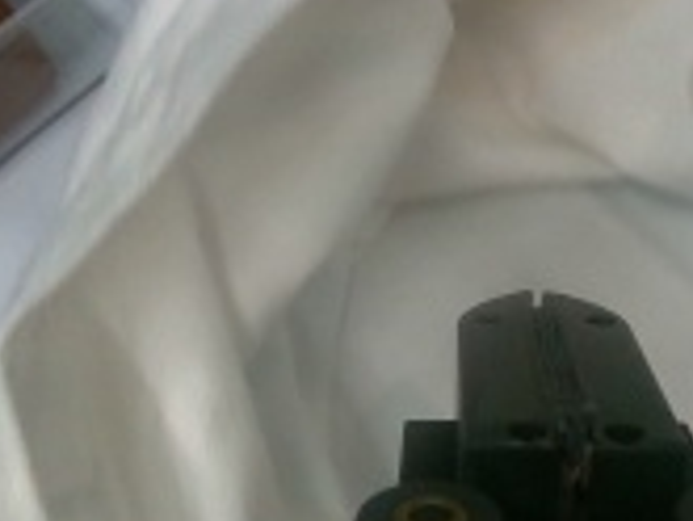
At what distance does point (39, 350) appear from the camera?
129 mm

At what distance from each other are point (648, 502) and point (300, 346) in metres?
0.132

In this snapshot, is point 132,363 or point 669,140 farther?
point 669,140

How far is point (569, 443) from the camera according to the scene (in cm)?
8.0

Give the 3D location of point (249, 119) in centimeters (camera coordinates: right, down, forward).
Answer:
(-1.5, -2.3, 15.5)

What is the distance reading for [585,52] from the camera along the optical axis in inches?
8.00

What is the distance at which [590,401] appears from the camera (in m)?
0.088

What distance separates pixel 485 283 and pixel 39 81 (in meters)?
0.122

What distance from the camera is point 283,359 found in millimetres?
182

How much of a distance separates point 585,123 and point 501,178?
0.023 metres

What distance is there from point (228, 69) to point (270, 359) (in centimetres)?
6.2

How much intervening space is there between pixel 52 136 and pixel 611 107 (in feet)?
0.469

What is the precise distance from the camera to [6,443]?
0.386ft

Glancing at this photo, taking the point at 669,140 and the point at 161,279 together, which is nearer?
the point at 161,279

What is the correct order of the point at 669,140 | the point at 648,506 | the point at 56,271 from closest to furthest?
the point at 648,506
the point at 56,271
the point at 669,140

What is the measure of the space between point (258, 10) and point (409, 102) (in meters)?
0.038

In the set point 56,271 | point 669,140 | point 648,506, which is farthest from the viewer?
point 669,140

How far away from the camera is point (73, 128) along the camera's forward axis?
250 mm

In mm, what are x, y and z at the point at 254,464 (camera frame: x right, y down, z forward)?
(-14, 32, 144)

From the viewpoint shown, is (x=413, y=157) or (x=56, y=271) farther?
(x=413, y=157)

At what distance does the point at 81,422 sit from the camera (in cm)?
13.5

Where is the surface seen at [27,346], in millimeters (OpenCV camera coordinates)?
(-42, 12, 127)

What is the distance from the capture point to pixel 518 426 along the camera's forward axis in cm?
8.4
